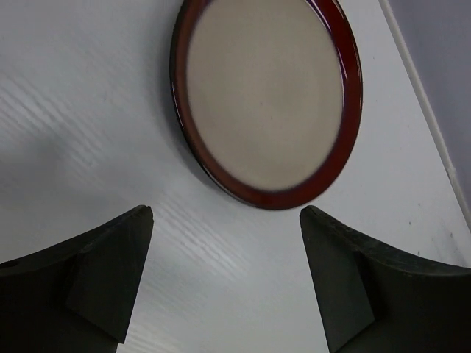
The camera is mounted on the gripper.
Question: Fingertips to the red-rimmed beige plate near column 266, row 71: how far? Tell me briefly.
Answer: About 15.1 centimeters straight-line.

